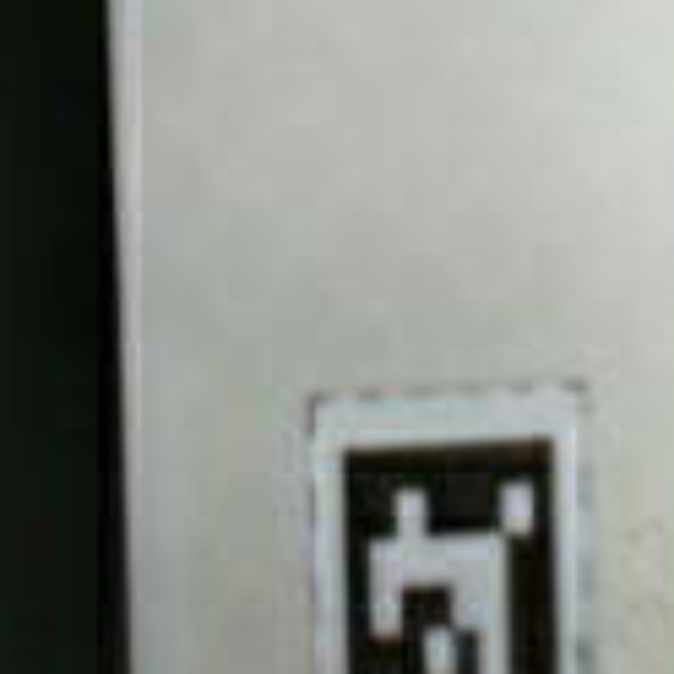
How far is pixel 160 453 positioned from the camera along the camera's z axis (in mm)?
79

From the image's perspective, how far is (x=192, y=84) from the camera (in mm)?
78

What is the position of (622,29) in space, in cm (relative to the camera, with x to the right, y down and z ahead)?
(2.6, -1.6, 7.7)

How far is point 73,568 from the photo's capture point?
116 millimetres

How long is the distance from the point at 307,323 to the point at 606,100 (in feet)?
0.098

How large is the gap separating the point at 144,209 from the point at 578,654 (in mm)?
46

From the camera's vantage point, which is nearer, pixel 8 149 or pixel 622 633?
pixel 622 633

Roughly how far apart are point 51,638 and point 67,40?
4.4 centimetres

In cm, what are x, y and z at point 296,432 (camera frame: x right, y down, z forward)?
(-0.4, 0.5, 7.8)

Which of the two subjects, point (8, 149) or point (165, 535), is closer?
point (165, 535)

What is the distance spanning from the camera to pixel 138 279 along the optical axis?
0.078 metres

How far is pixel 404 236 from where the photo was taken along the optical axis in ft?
0.256

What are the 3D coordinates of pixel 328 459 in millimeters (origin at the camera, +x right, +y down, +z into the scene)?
(-1, 6, 79)

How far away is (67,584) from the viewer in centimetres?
11.6

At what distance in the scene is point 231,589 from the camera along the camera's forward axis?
7.9cm

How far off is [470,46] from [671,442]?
28 millimetres

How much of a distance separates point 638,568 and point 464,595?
0.65 inches

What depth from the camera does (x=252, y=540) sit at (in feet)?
0.258

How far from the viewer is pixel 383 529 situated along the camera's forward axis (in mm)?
79

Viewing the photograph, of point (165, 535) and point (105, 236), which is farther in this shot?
point (105, 236)

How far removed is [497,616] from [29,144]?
0.071 meters
